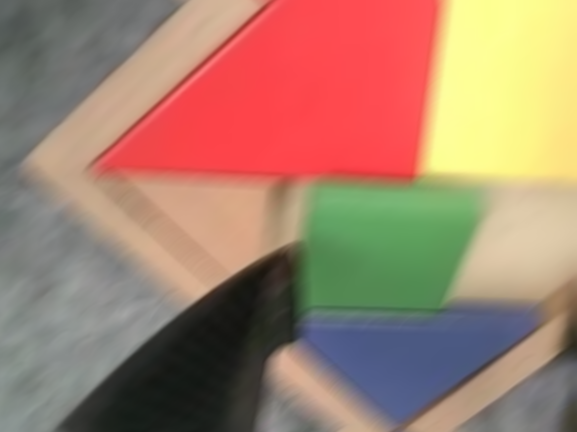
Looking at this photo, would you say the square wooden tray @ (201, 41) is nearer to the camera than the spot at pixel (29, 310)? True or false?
true
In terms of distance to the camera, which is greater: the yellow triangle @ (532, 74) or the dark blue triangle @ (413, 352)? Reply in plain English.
The dark blue triangle is more distant.
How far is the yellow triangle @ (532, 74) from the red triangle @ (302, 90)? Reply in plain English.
0.050 m or so.
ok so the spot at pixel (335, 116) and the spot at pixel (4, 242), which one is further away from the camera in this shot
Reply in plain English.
the spot at pixel (4, 242)
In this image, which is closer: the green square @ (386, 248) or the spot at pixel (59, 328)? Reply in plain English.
The green square @ (386, 248) is nearer.
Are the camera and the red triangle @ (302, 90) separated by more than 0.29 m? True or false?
false
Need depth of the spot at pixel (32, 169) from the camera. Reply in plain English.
I'd say 0.138 m.
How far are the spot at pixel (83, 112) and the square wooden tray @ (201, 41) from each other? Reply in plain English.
Straight line: 0.029 m.
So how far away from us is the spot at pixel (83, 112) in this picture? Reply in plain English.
It's roughly 0.133 m from the lens.
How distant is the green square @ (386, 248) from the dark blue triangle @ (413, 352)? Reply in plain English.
The distance is about 0.037 m.
